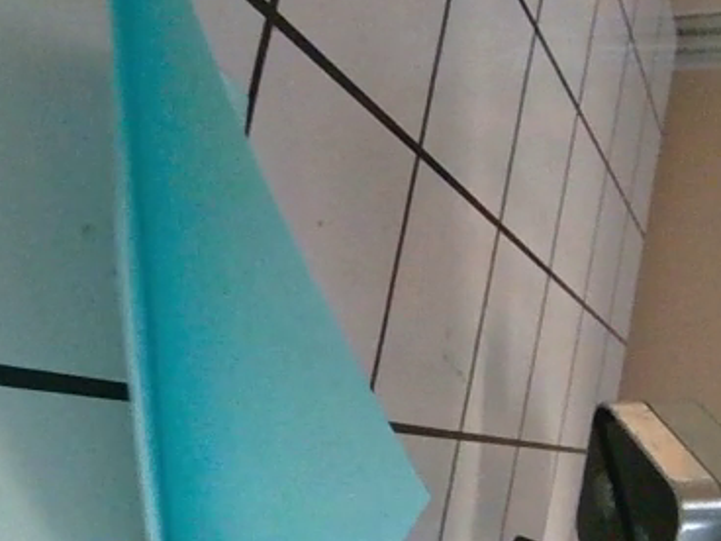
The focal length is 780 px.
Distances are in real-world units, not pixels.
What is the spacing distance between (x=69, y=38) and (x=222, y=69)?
4.6 centimetres

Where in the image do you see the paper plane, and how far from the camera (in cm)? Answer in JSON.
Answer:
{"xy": [234, 338], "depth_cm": 14.1}

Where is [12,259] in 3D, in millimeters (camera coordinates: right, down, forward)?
(-64, -2, 138)

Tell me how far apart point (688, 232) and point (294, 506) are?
0.71 meters

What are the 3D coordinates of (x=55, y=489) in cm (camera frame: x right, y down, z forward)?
(-6.2, 4.4, 15.2)

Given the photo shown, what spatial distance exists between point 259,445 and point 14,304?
0.174ft

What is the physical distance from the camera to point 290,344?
0.468ft

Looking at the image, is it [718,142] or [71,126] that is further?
[718,142]

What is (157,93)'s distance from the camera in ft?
0.44

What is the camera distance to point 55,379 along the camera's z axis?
149 millimetres

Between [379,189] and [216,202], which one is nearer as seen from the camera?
[216,202]

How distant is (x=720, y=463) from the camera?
0.525 ft

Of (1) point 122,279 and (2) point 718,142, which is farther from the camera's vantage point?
(2) point 718,142

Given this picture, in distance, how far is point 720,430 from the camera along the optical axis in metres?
0.17

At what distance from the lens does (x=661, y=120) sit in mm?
742

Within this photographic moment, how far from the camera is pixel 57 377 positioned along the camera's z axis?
0.492ft

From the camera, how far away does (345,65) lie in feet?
0.77

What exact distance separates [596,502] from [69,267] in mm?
130
